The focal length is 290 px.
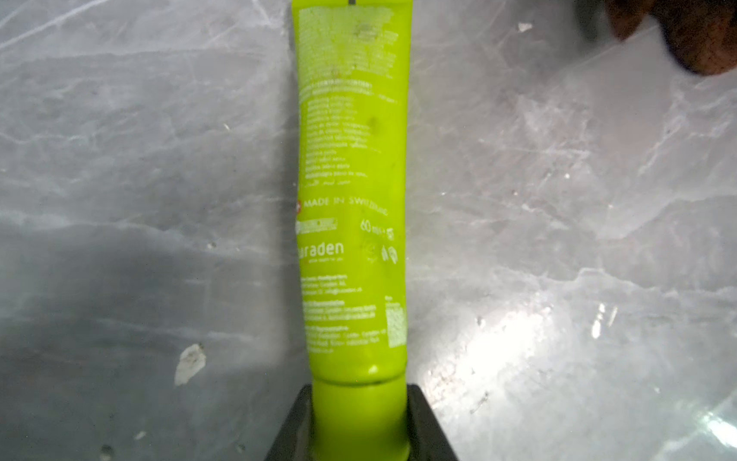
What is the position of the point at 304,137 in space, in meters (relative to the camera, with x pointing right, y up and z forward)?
(-0.021, 0.028, 0.093)

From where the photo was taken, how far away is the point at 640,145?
11.9 cm

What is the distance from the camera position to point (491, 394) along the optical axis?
0.10 meters

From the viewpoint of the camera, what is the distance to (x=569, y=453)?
10.1 cm

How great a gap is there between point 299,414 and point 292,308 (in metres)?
0.03

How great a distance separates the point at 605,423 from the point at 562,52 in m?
0.14

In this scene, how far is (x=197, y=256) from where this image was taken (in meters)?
0.10

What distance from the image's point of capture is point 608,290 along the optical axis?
0.11m

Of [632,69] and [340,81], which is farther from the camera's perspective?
[632,69]

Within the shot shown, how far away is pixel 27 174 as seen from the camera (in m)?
0.10

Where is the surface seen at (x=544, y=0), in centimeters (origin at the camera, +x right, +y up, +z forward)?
(7.5, 9.2, 12.5)

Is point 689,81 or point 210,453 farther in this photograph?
point 689,81

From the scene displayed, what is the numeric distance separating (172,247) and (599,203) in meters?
0.16

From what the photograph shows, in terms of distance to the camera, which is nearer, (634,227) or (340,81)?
(340,81)

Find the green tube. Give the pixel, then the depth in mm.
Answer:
(353, 198), 84 mm

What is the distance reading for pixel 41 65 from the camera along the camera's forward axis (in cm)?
10.9

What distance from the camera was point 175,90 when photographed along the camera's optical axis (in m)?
0.11

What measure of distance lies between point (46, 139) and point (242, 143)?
0.07 metres
